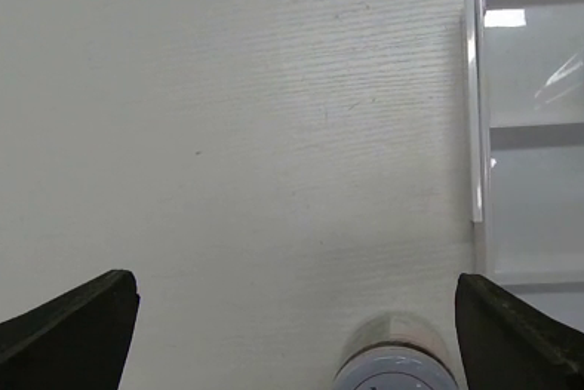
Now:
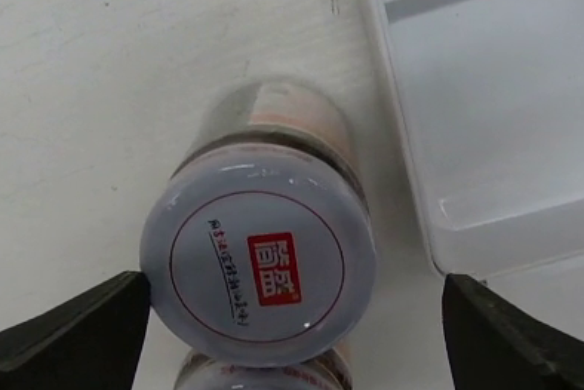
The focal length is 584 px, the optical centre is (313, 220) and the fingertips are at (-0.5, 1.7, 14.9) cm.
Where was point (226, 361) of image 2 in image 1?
out of view
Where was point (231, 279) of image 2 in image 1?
out of view
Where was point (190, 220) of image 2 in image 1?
[359, 386]
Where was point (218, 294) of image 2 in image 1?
out of view
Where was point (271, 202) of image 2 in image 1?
[406, 380]
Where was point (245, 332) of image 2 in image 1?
out of view
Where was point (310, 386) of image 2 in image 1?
out of view
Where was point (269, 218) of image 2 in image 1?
[404, 389]
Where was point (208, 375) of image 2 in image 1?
out of view
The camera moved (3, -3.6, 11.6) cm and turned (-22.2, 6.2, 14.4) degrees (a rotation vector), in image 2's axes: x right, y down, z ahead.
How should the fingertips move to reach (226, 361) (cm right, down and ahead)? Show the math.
Match in image 1: out of view, so can't triangulate
Depth ~ 16.1 cm
Right of the camera = (x - centre x) * depth / focal length = (226 - 313) * 16.1 / 584 = -2.4 cm
Down from the camera = (y - centre y) * depth / focal length = (361 - 220) * 16.1 / 584 = 3.9 cm
Offset = (right, down, depth) - fingertips = (-2.4, 3.9, 16.1) - (-0.5, 1.7, 14.9) = (-1.9, 2.2, 1.2) cm
Would closing now pinch that exact spot? no
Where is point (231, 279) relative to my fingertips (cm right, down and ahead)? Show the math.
Match in image 1: out of view, so can't triangulate
Depth ~ 14.8 cm
Right of the camera = (x - centre x) * depth / focal length = (231 - 313) * 14.8 / 584 = -2.1 cm
Down from the camera = (y - centre y) * depth / focal length = (279 - 220) * 14.8 / 584 = 1.5 cm
Offset = (right, down, depth) - fingertips = (-2.1, 1.5, 14.8) - (-0.5, 1.7, 14.9) = (-1.6, -0.2, -0.1) cm
Would closing now pinch that exact spot? yes
